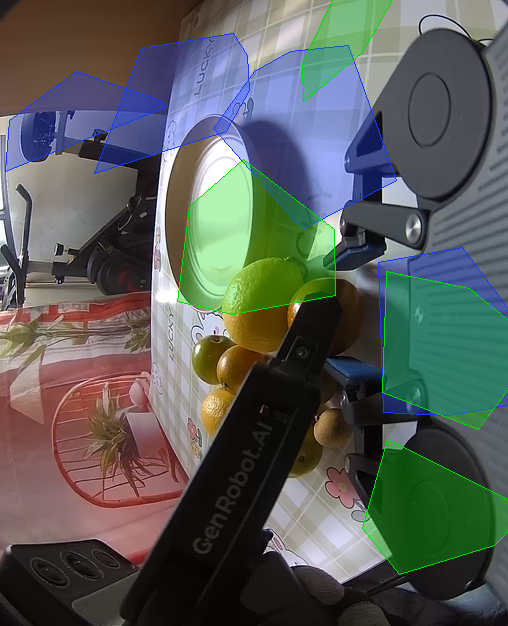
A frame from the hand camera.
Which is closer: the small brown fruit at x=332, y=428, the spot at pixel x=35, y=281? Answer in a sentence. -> The small brown fruit at x=332, y=428 is closer to the camera.
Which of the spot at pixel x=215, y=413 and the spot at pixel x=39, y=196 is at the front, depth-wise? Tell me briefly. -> The spot at pixel x=215, y=413, it seems.
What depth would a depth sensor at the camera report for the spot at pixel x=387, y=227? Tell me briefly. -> Somewhere near 67 mm.
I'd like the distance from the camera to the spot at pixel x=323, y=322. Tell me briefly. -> The spot at pixel x=323, y=322 sits about 120 mm away.
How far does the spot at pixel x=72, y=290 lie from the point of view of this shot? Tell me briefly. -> Looks like 1352 mm.
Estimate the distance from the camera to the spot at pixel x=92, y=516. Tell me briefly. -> I'd estimate 512 mm.
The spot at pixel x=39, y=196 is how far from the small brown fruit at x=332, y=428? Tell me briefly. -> Roughly 1435 mm.
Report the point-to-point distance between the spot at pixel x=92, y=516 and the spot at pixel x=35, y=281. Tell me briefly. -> Around 1338 mm, point to point.
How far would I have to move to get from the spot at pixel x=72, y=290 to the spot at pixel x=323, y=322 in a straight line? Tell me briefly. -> Around 1617 mm, point to point.
